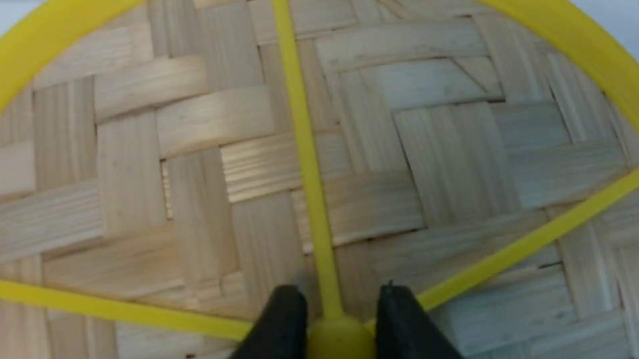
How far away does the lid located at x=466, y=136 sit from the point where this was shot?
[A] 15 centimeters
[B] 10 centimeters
[A]
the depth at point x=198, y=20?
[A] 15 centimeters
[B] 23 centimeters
[A]
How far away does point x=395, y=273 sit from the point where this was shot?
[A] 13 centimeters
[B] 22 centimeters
[A]
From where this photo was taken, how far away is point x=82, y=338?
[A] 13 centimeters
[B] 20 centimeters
[A]
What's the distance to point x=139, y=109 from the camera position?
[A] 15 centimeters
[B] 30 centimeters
[A]
